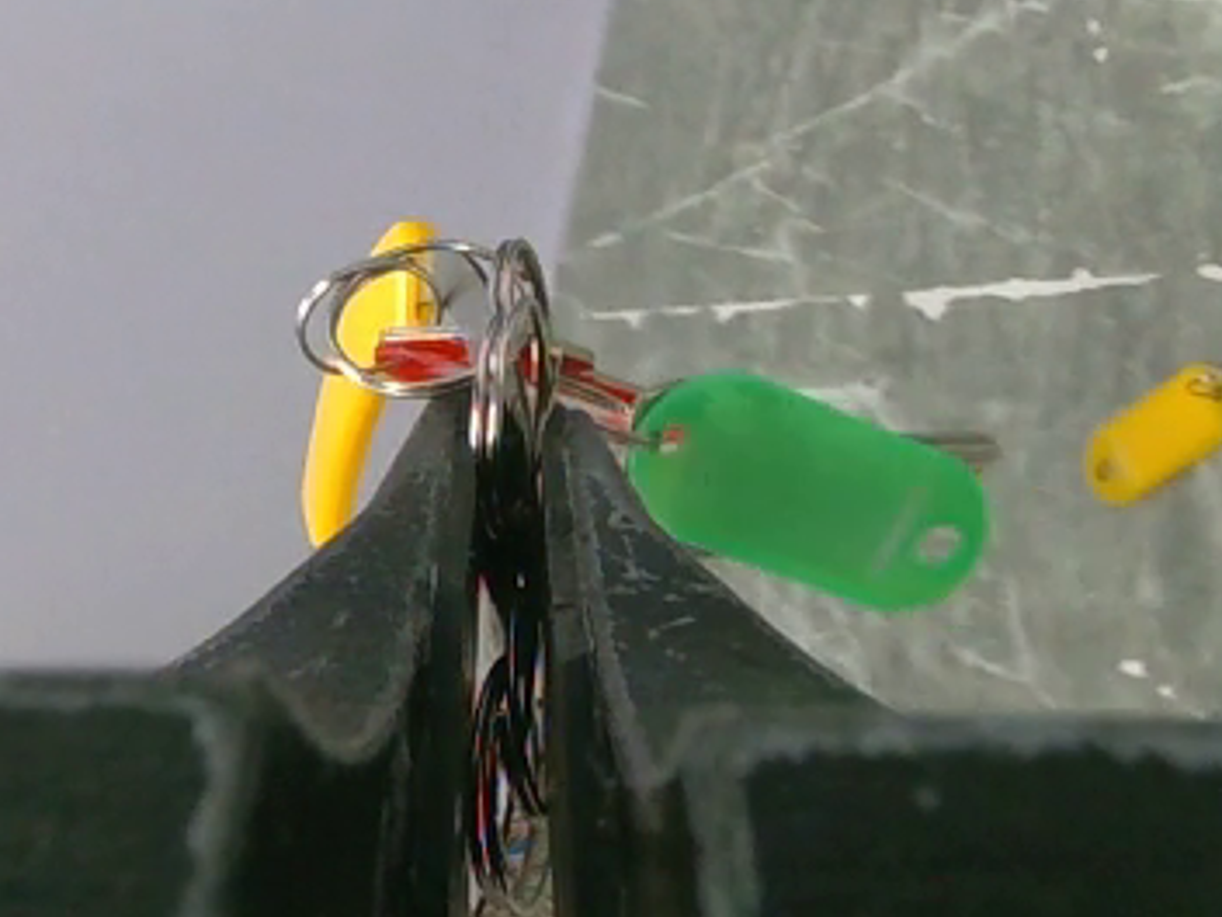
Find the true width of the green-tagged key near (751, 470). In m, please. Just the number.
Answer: 0.021
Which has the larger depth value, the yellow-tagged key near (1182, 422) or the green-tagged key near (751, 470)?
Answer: yellow-tagged key
